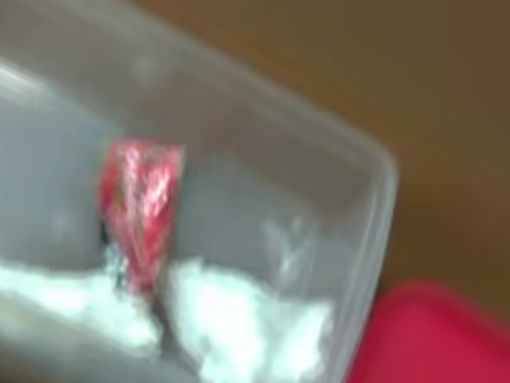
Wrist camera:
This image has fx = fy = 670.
Of two statements, 'the shiny red-and-silver wrapper is left of the centre' and 'the shiny red-and-silver wrapper is right of the centre', which is false, the first or the second? -> the second
With sorted(objs, key=lambda o: -o.x), would the shiny red-and-silver wrapper appear after or before a detection at the image's centre column? -> after
